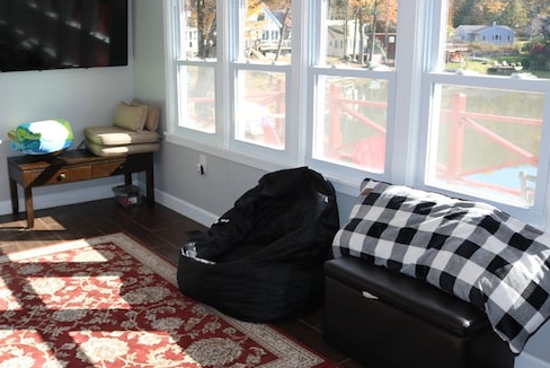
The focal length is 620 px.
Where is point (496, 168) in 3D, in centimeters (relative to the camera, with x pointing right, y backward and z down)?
(104, -296, -7)

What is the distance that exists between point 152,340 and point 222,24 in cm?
240

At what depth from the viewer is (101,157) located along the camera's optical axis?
16.5 feet

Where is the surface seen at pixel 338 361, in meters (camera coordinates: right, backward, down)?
(0.30, -2.93, 0.83)

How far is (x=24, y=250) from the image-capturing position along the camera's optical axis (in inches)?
169

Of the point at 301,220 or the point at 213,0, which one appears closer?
the point at 301,220

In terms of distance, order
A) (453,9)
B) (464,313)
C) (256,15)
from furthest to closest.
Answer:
1. (256,15)
2. (453,9)
3. (464,313)

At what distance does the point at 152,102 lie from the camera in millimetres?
5467

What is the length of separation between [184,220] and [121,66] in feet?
5.31

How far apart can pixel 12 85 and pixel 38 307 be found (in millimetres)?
2404

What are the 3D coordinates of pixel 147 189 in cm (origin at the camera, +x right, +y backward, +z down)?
(-112, -538, 4)

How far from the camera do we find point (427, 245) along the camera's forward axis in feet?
8.84

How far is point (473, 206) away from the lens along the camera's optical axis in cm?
275

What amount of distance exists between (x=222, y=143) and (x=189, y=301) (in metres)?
1.54

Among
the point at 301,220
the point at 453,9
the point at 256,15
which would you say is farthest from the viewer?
the point at 256,15

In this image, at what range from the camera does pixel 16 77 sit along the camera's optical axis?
5.05 metres

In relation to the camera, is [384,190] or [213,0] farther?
[213,0]

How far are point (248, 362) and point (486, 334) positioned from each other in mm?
1058

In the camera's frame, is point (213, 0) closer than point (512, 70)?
No

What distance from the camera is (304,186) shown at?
3701mm

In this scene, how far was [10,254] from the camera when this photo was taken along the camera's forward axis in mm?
4205

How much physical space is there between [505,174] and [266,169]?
1706 millimetres

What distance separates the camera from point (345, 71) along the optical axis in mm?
3600
